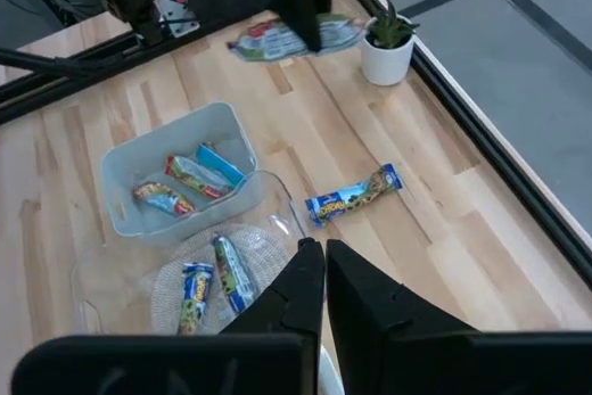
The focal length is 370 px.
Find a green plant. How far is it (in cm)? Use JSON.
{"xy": [389, 31], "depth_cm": 52.1}
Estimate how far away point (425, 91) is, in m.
0.566
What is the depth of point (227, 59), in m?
0.657
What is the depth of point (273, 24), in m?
0.317
